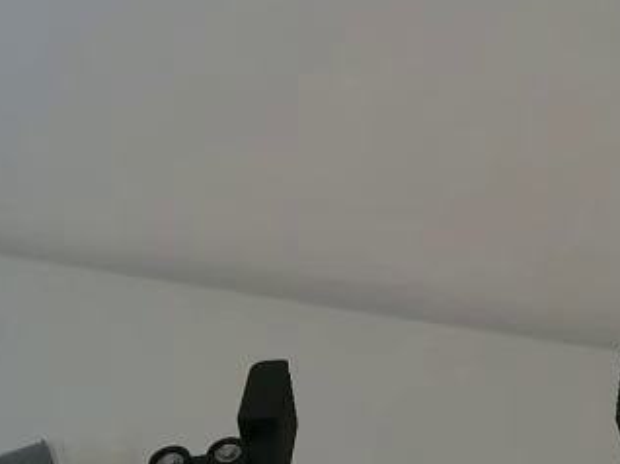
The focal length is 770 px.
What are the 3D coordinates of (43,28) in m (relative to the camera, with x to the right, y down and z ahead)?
(-0.155, -0.120, 0.492)

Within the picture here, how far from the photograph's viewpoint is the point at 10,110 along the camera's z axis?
0.527 metres

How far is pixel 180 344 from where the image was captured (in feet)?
1.401

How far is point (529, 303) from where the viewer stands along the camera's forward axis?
44.0 cm

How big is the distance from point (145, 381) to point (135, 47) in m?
0.197

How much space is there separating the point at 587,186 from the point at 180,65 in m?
0.243

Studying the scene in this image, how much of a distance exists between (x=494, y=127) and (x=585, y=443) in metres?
0.172

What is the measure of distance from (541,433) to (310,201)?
199mm

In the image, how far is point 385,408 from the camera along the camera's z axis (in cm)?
37.2

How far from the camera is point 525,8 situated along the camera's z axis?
0.377 metres

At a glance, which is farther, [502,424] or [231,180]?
[231,180]

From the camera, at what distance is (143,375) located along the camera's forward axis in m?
0.404

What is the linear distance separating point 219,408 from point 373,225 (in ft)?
0.484

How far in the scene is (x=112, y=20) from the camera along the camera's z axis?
471mm

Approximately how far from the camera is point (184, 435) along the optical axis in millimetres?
361

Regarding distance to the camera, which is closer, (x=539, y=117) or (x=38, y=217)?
(x=539, y=117)

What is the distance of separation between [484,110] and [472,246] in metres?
0.081

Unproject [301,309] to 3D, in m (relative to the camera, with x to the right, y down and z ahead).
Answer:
(-0.004, 0.046, 0.455)

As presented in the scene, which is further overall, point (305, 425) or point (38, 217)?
point (38, 217)

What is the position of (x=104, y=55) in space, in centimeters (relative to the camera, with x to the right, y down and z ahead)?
(-11.9, -10.3, 48.4)

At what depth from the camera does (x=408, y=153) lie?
17.05 inches
